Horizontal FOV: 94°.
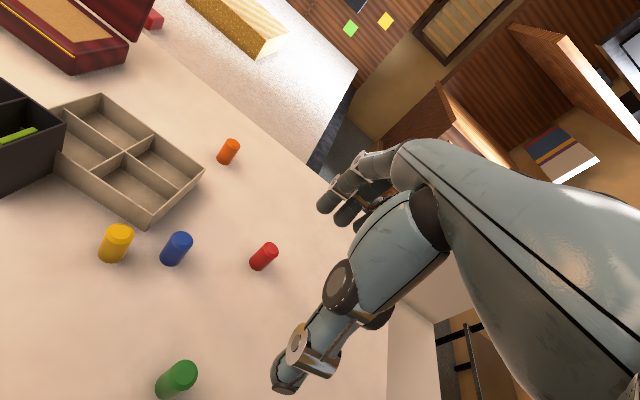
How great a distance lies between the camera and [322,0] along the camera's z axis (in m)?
2.579

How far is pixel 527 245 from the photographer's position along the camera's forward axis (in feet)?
0.198

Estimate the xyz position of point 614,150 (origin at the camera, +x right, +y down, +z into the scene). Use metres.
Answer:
(1.961, -0.330, 1.981)

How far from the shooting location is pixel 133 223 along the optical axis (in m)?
0.426

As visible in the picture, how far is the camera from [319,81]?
191.1 cm

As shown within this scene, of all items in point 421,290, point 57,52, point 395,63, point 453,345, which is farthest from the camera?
point 395,63

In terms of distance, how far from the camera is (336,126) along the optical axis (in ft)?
6.880

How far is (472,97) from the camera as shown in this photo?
2.585 m

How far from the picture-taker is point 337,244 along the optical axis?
699 millimetres

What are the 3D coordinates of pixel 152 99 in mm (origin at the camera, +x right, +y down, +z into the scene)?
(-339, -203, 602)

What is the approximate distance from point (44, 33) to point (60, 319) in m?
0.449

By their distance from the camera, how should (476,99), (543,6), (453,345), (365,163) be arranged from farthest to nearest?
(476,99) > (543,6) > (453,345) > (365,163)

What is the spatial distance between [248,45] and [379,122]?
2.134 metres

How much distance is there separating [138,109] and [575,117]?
10.291 ft

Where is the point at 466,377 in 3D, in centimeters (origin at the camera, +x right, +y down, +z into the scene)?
(89.3, 108.2, 181.5)

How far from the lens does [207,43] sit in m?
1.296

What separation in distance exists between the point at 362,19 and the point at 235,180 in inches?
100.89

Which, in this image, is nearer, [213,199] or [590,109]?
[213,199]

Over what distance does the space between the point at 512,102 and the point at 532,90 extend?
0.157 meters

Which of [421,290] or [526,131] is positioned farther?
[526,131]

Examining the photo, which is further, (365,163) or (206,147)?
(206,147)

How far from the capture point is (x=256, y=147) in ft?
2.381

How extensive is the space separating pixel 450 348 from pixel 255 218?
1.971 m
